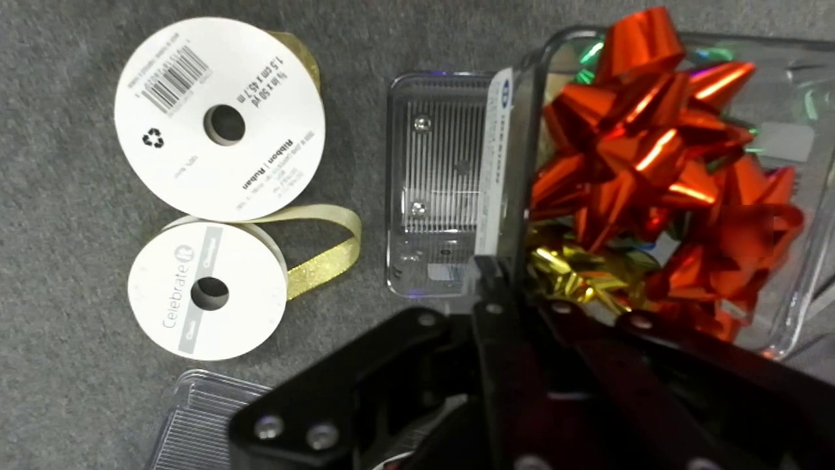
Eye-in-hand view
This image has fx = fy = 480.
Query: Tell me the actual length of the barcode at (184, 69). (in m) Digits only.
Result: 0.032
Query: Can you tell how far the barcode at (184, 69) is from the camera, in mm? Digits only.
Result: 228
